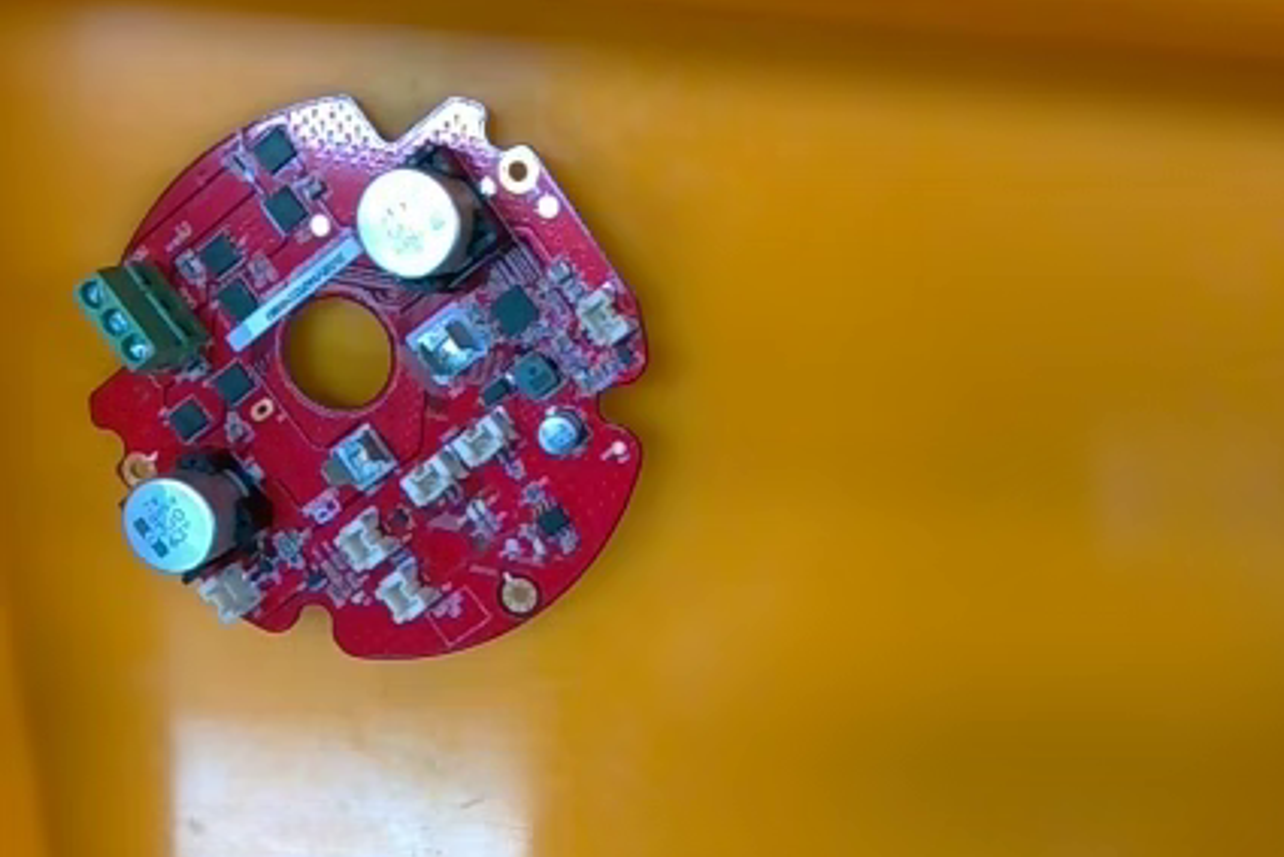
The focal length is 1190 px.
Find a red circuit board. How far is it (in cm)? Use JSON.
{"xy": [507, 540], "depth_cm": 20.4}
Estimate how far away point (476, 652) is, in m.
0.228
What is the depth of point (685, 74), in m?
0.188
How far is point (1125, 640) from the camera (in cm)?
22.7
